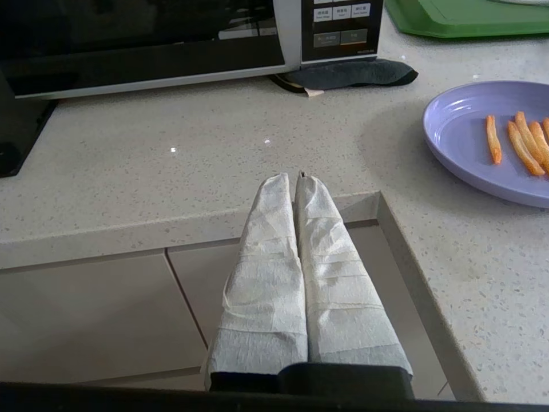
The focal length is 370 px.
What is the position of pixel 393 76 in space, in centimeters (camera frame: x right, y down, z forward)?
(14.9, -16.3, 47.2)

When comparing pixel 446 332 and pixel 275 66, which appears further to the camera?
pixel 275 66

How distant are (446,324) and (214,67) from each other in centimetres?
38.0

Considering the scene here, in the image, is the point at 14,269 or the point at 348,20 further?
the point at 348,20

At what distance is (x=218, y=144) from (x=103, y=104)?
200 mm

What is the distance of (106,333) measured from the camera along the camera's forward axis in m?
0.418

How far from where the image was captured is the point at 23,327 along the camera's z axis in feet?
1.282

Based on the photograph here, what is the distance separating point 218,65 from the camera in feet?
1.515

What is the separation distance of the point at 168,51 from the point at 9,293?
1.052 ft

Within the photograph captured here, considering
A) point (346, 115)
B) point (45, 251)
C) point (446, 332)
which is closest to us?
point (446, 332)

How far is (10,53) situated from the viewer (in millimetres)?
420

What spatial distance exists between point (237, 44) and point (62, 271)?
1.050ft

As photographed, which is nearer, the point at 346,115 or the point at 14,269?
the point at 14,269

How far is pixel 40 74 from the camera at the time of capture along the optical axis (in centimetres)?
44.2

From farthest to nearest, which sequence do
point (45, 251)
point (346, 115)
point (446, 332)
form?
point (346, 115) → point (45, 251) → point (446, 332)

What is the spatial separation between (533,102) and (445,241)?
0.760 ft

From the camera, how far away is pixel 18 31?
0.406 metres

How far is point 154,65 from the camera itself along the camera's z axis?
45.1 centimetres

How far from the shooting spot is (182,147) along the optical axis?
0.413 metres

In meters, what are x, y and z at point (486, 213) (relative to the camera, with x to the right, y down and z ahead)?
(0.181, 0.007, 0.324)

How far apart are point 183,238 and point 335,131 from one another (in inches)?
8.10

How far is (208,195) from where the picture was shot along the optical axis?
0.353 metres

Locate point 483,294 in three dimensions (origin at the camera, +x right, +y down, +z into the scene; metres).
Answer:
(0.151, 0.064, 0.273)
